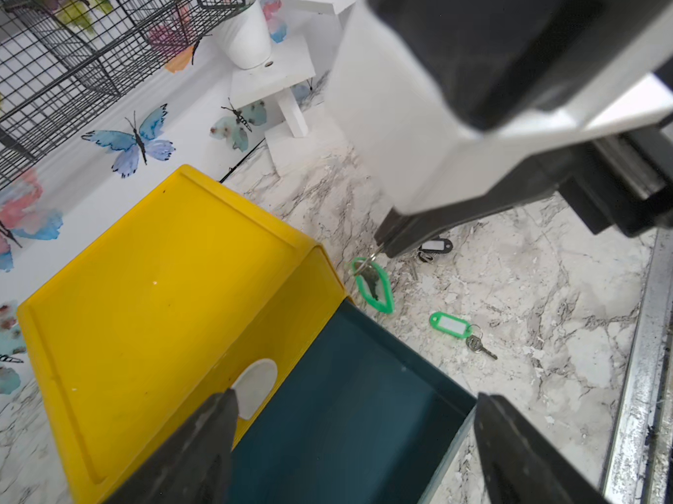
How far is the yellow plastic drawer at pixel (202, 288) from where the fingertips are?

17.6 cm

